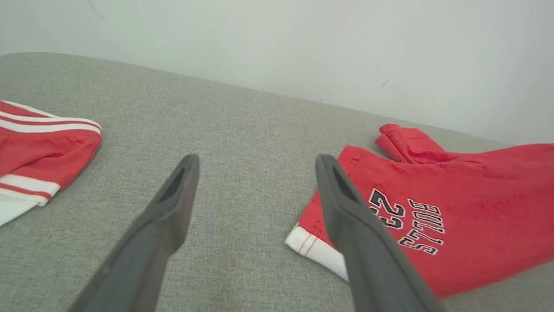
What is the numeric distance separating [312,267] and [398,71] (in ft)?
1.65

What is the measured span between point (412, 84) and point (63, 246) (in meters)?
0.63

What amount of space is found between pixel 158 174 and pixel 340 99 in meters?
0.47

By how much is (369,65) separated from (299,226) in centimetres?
45.7

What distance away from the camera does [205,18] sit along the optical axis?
1.593 ft

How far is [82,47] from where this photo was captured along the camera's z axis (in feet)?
1.61

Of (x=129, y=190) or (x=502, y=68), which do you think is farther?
(x=502, y=68)

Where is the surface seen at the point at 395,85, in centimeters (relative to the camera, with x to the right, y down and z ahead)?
(23.8, -14.5, 61.0)

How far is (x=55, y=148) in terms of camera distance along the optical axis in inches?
8.23

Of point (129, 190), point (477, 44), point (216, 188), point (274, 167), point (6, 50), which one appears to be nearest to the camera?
point (129, 190)

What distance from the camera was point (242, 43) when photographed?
0.52 metres

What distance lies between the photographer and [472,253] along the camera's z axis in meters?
0.24

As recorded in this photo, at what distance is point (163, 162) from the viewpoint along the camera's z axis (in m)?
0.24

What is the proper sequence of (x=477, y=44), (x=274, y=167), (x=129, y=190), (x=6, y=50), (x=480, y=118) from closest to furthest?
1. (x=129, y=190)
2. (x=274, y=167)
3. (x=6, y=50)
4. (x=477, y=44)
5. (x=480, y=118)

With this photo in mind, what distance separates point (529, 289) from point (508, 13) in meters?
0.52

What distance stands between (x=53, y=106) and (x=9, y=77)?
9.3cm

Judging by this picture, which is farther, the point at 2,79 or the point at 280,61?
the point at 280,61

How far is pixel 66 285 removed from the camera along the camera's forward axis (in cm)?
15.7

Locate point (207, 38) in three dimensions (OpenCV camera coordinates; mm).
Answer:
(-125, -211, 507)

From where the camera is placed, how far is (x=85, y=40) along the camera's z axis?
48.4cm

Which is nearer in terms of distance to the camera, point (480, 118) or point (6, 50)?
point (6, 50)

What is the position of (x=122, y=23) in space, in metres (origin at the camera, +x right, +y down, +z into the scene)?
(-0.269, -0.229, 0.474)

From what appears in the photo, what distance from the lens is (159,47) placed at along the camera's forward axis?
507mm
